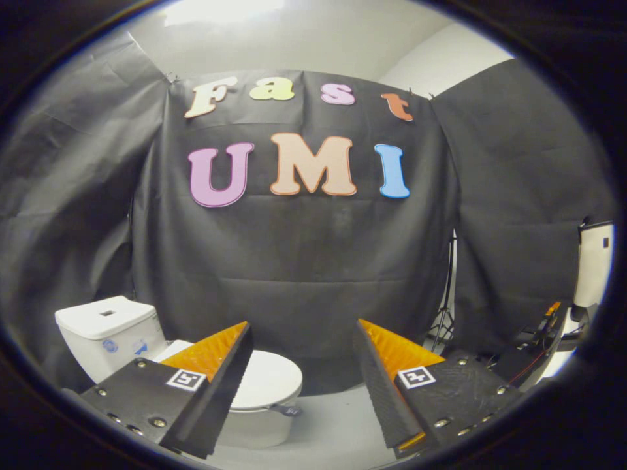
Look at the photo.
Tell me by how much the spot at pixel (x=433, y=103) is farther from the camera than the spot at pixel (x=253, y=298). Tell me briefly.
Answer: Just about 25.7 cm.
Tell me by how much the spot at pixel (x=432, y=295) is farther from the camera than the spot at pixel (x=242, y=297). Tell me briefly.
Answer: Just about 14.8 cm.
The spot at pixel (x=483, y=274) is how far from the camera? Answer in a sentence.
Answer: The depth is 84.7 cm.
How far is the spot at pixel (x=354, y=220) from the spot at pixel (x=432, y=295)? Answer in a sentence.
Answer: I get 61.0 cm.
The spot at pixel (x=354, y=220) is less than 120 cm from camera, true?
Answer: Yes
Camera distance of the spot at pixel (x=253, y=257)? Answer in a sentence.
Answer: It's roughly 81.5 cm from the lens.
